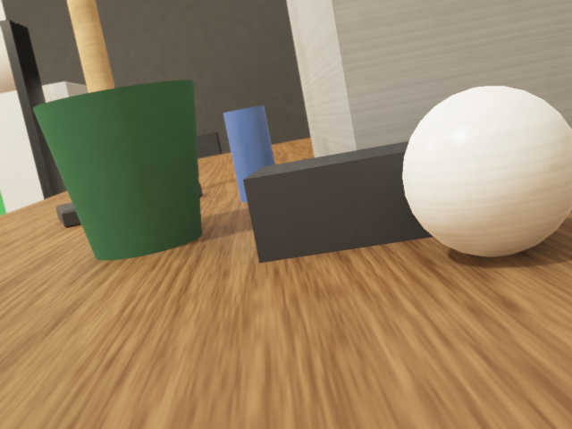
Which has more distance from the camera: the ball near column 490, row 171 or the cylinder near column 248, row 143? The cylinder
Can you see whether the spot at column 435, row 131 or the cup near column 129, row 165 is farther from the camera? The cup near column 129, row 165
How far off is the spot at column 414, row 153 from whoever took this picture? 19.8 cm
I need to know which of the spot at column 207, row 143 and the spot at column 408, row 256 is farther from the camera. The spot at column 207, row 143
Please report the distance between the lens and the spot at column 300, row 35. 49.7 cm
Judging from the image, how far is the cylinder near column 248, row 143 from the cup near column 129, row 165? 15.7 cm
